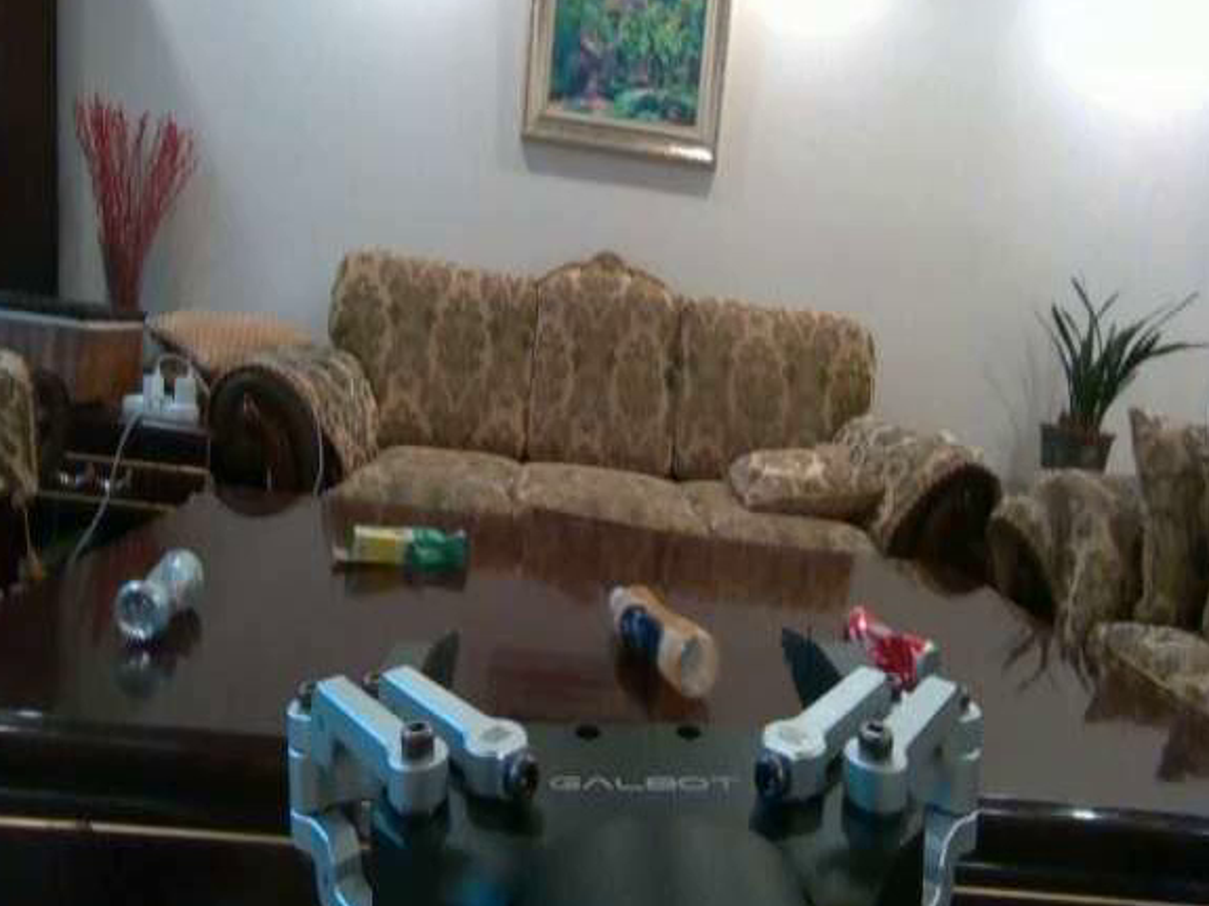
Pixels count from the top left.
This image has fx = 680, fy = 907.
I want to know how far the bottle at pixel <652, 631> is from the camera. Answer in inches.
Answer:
~36.3 inches
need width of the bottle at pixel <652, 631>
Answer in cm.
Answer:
~7.3 centimeters
